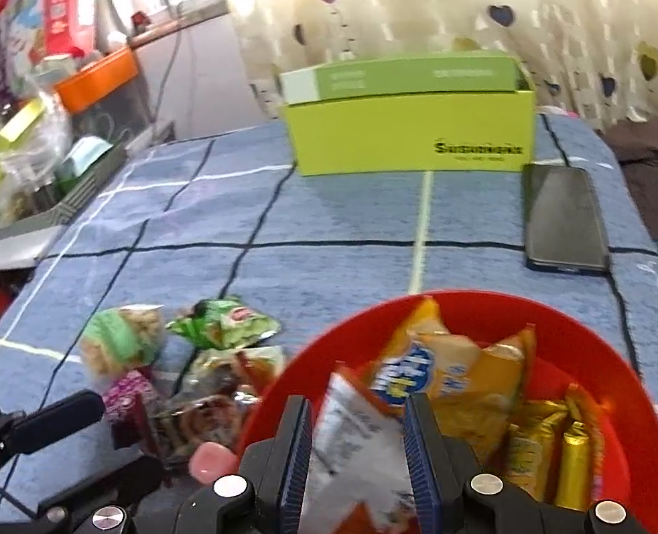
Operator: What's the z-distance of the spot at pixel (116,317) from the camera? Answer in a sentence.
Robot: The camera is 0.30m from the spot at pixel (116,317).
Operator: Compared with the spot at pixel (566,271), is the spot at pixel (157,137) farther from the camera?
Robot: Yes
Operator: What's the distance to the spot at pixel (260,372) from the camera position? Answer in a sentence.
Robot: It's roughly 0.27m from the lens.
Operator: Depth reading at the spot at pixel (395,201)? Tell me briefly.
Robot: Estimated at 0.41m.
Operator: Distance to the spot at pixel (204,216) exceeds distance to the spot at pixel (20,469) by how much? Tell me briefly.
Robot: Around 0.21m deeper.
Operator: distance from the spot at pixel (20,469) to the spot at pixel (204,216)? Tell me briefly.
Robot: Roughly 0.34m.
